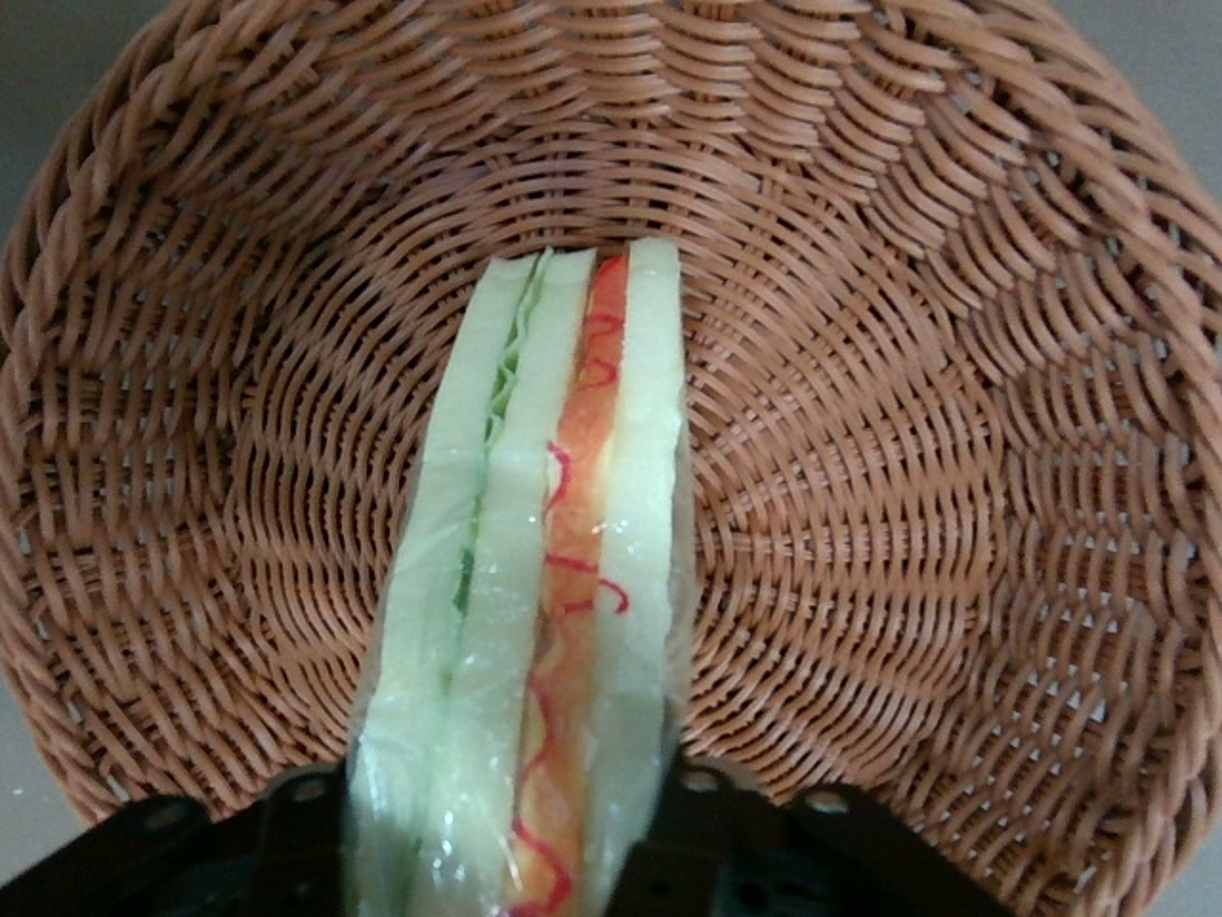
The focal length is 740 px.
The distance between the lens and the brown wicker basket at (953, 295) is 18 cm.
